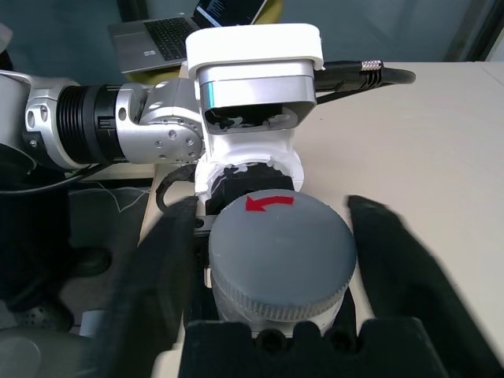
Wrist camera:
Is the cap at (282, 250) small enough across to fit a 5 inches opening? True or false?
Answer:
true
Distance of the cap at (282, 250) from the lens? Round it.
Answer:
0.11 metres
